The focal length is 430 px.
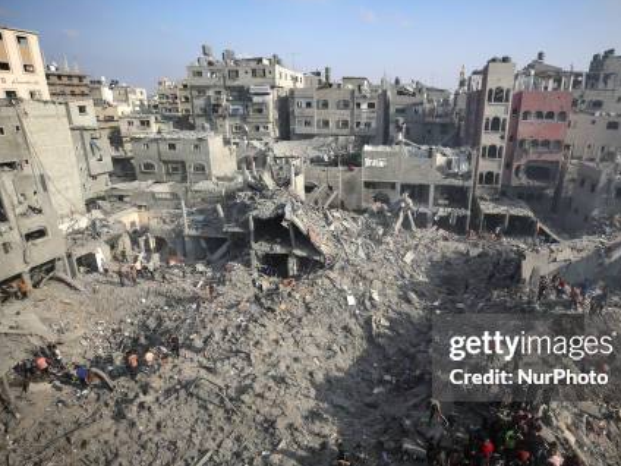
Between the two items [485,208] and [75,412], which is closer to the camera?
[75,412]

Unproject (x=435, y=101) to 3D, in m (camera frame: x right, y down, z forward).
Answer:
(16.45, -16.98, 54.99)

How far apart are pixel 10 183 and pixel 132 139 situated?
61.9 ft

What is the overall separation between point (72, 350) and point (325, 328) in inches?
434

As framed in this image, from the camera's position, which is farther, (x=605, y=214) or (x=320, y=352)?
(x=605, y=214)

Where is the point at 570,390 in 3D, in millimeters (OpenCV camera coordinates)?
(9342, 5644, 14119)

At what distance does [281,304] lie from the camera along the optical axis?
2030cm

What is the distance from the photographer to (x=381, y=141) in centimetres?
5210

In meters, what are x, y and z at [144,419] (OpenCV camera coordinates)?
(-5.32, 6.07, 14.03)

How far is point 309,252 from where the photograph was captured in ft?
78.6

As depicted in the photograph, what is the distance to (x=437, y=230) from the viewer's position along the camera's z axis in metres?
32.3

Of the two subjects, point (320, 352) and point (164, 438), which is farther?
point (320, 352)

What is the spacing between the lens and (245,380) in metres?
15.7

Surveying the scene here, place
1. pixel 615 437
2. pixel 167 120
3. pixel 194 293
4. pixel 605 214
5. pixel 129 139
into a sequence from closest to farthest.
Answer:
pixel 615 437, pixel 194 293, pixel 605 214, pixel 129 139, pixel 167 120

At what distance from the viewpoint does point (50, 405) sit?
15386mm

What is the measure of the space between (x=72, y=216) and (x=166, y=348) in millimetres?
18996

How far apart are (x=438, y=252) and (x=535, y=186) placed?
1496 cm

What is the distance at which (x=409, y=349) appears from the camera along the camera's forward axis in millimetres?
18613

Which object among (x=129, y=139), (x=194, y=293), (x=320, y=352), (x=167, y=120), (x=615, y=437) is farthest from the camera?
(x=167, y=120)

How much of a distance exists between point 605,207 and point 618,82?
102 feet

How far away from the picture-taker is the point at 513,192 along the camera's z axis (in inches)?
1471

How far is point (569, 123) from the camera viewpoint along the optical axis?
37123 mm

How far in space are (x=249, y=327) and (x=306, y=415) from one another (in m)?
5.14
